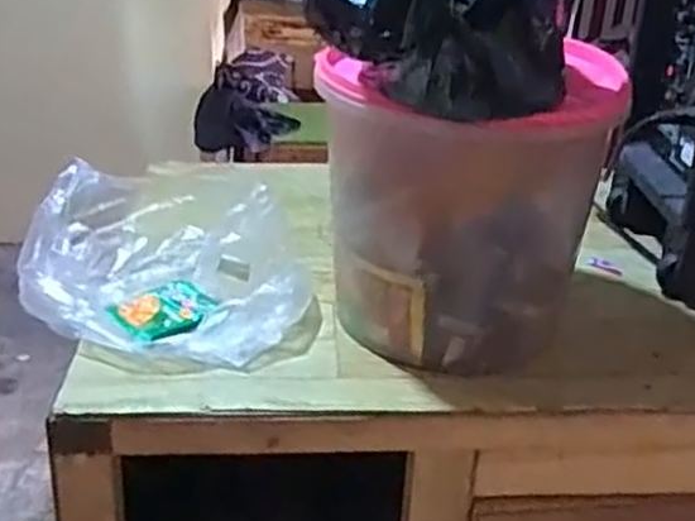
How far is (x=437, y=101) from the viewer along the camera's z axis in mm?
594

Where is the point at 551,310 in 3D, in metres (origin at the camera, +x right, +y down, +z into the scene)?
(0.179, 0.044, 0.765)

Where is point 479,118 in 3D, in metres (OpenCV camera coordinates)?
(0.093, -0.100, 0.607)

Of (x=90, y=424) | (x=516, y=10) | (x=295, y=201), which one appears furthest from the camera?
(x=295, y=201)

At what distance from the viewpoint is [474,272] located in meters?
0.722

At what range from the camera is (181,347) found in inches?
29.23

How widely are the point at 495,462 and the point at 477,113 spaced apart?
30.2 cm

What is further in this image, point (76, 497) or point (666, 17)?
point (666, 17)

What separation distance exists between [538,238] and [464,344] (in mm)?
109

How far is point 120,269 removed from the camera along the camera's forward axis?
34.36 inches

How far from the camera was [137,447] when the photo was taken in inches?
27.56

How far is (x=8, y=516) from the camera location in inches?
82.70

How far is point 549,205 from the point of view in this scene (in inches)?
28.24

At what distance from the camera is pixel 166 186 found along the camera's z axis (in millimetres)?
928

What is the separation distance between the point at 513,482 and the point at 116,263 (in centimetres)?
43.3

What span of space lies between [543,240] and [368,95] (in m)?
0.199

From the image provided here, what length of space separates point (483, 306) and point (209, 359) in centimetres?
23.6

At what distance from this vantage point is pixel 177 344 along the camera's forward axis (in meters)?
0.747

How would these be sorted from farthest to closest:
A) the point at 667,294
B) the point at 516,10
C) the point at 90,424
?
the point at 667,294
the point at 90,424
the point at 516,10

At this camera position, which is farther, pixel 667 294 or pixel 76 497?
pixel 667 294

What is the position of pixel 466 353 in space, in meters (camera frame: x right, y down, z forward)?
(0.101, 0.079, 0.742)

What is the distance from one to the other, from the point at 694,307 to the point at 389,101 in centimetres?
42.5

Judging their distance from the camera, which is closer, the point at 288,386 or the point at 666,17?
the point at 288,386
